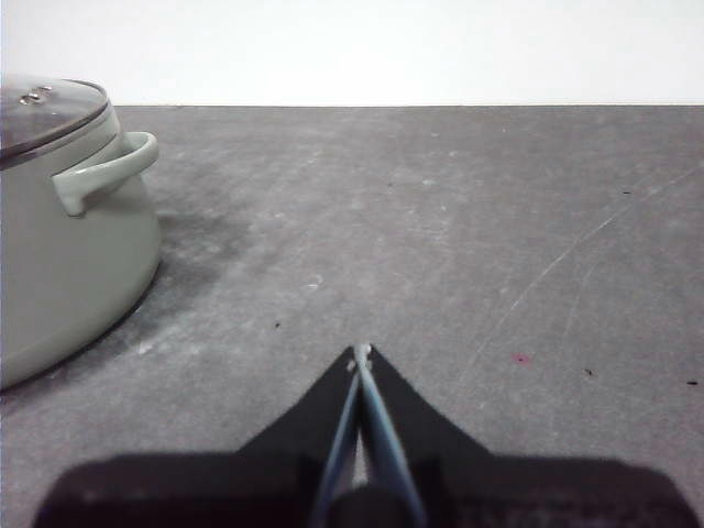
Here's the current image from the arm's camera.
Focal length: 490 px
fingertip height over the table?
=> The tips are 120 millimetres up.
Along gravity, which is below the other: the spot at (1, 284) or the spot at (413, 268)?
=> The spot at (413, 268) is lower.
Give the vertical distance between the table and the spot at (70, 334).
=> Its height is 32 millimetres.
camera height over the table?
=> The camera is at 214 millimetres.
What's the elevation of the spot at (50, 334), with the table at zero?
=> It's 39 millimetres up.
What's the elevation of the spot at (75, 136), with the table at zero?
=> Its height is 133 millimetres.
